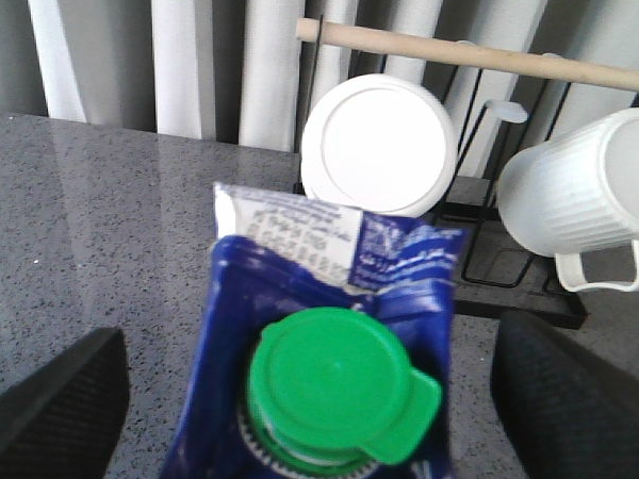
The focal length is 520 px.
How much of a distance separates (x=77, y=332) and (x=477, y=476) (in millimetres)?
253

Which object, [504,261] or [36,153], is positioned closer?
[504,261]

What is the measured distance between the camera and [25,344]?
322mm

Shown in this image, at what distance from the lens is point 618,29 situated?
0.446m

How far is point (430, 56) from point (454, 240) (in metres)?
0.237

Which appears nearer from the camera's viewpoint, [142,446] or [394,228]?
[394,228]

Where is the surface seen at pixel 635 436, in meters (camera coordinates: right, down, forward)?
(0.040, 0.025, 0.067)

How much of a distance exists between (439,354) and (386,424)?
0.022 meters

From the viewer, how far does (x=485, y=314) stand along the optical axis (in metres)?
0.390

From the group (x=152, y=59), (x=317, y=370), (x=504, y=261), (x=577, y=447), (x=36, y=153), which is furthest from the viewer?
(x=152, y=59)

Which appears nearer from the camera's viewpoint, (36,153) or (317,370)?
(317,370)

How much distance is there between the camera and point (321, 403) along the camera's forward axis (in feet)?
0.308

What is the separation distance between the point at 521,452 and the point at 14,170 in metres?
0.473

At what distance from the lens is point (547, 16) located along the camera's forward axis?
46.1 cm

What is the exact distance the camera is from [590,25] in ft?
1.504

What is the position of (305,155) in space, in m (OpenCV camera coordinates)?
(-0.008, -0.047, 0.293)

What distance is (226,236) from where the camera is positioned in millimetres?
118

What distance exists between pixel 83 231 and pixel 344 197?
0.751 feet

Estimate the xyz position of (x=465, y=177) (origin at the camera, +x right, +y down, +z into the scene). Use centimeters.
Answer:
(14.9, -6.3, 52.8)

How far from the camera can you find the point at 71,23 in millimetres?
456

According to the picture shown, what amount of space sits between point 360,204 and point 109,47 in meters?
0.337

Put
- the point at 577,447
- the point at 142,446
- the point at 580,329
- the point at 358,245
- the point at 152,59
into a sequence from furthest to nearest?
the point at 152,59 > the point at 580,329 > the point at 142,446 > the point at 358,245 > the point at 577,447

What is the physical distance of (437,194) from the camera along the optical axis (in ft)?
0.933
